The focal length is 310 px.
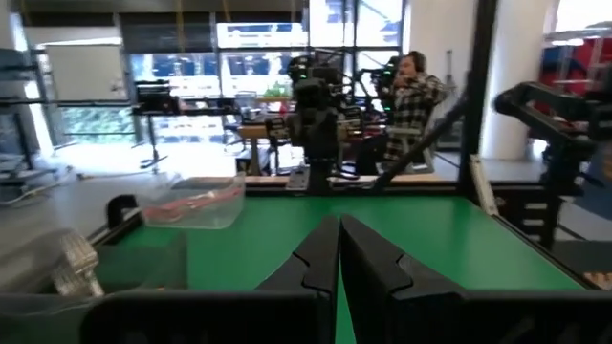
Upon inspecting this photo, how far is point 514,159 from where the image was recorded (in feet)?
13.157

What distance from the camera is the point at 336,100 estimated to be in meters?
0.612

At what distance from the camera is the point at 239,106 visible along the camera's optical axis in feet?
11.817

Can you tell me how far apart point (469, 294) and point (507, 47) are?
4842mm

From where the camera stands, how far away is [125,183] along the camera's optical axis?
338.1cm

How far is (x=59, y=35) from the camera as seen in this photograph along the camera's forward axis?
383.0 centimetres

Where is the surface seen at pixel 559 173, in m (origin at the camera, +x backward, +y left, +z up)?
(-0.736, -0.602, 0.003)

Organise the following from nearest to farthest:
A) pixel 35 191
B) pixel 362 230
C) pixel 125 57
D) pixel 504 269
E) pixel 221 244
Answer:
pixel 362 230
pixel 504 269
pixel 221 244
pixel 35 191
pixel 125 57

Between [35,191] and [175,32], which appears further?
[175,32]

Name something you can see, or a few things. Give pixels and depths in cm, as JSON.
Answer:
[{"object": "person", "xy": [416, 91], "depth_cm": 217.0}]

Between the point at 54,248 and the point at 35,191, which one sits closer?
the point at 54,248

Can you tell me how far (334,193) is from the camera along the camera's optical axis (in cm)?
76.7

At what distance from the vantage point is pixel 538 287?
417mm

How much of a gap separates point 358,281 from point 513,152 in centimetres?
471.1

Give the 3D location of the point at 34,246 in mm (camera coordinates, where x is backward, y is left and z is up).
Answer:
(-390, 349, -91)

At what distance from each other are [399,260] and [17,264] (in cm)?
48.4

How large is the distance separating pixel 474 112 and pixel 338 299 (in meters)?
0.558

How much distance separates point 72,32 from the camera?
3.830 m
